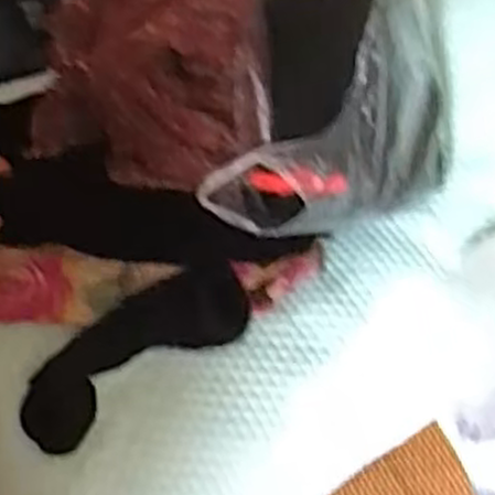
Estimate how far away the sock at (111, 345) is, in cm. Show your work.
Edges: (22, 428), (239, 280)
Real size ≈ 18.9 cm
Size in pixels = √((239 - 22)² + (428 - 280)²) = 263 px
Focal length ≈ 880 px
Depth = focal length × real size / size in pixels = 880 × 18.9 / 263 = 63.2 cm
